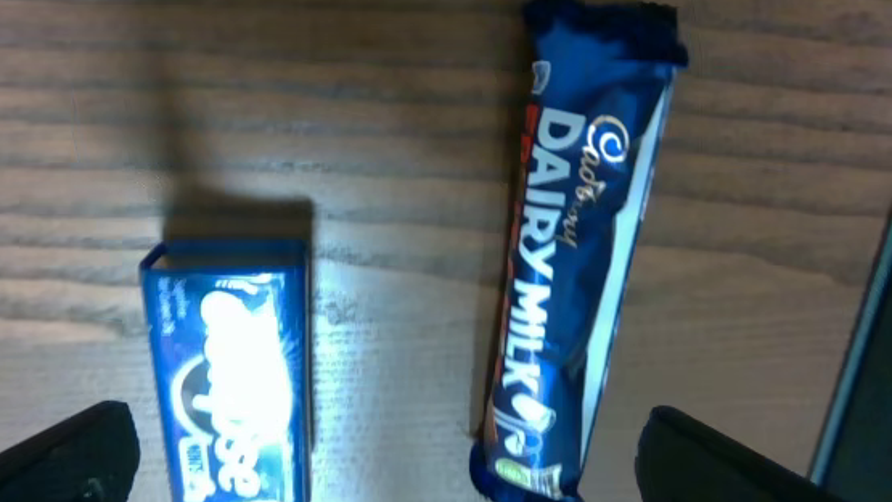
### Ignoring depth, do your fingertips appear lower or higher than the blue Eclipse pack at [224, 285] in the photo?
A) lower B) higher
A

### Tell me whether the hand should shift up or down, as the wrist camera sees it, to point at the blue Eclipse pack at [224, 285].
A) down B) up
B

